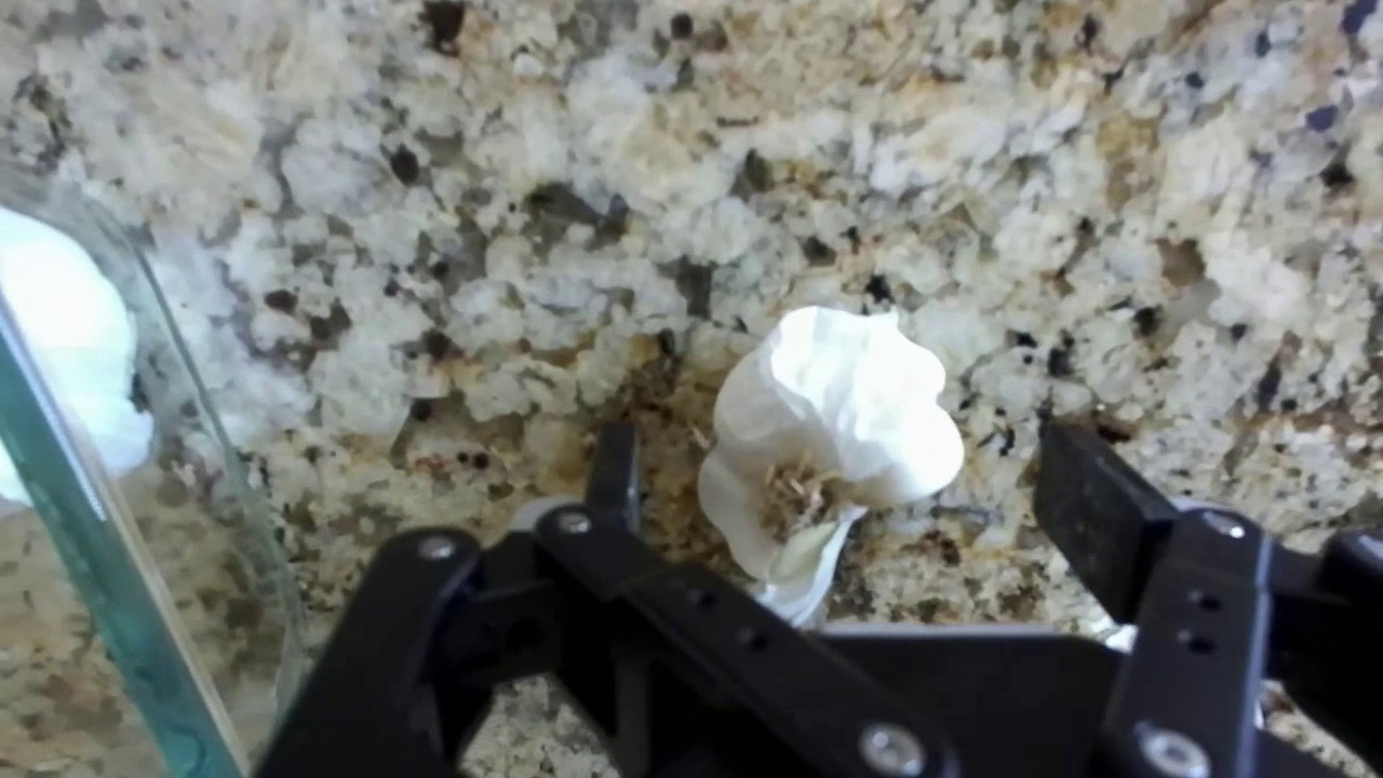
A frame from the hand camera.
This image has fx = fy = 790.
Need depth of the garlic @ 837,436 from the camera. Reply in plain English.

Measured from the camera, the garlic @ 837,436 is 13.3 cm away.

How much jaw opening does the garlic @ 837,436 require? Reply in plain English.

From the image, the width of the garlic @ 837,436 is estimated at 3.7 cm.

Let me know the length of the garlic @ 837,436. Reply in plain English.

The real-world length of the garlic @ 837,436 comes to approximately 5.3 cm.

